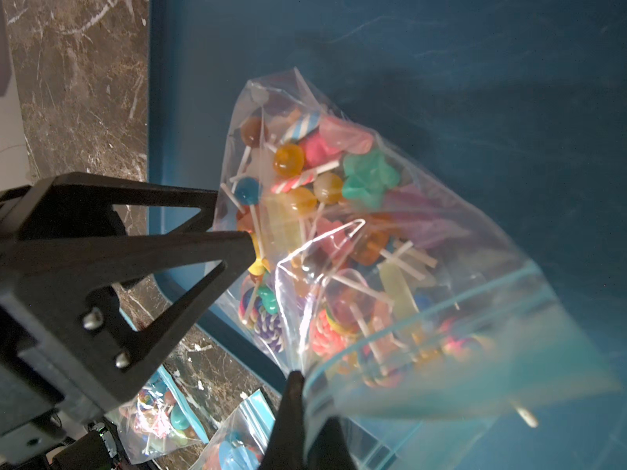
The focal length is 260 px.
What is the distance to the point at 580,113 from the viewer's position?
9.0cm

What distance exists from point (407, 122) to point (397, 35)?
0.110 ft

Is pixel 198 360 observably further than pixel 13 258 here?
Yes

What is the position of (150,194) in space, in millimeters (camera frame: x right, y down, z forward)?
(-89, -21, 141)

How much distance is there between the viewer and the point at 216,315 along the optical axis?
21.7cm

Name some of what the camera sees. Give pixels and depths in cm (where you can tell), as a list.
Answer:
- candies [321, 191]: 10.6 cm
- ziploc bag [440, 228]

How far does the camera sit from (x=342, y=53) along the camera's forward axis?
12.5 centimetres

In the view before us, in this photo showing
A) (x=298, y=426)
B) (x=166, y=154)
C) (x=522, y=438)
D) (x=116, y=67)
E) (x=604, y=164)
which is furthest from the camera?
(x=116, y=67)

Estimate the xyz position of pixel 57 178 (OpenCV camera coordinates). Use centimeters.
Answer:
(-12.7, -2.6, 12.6)

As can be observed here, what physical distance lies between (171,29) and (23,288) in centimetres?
18.9

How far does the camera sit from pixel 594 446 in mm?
104

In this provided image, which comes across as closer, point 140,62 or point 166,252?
point 166,252

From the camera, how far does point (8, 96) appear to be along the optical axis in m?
0.41

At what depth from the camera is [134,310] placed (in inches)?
11.86

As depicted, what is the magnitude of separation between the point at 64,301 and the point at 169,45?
18.4 centimetres

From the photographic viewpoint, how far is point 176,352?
0.882 feet

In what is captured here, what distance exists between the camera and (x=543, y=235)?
0.10m
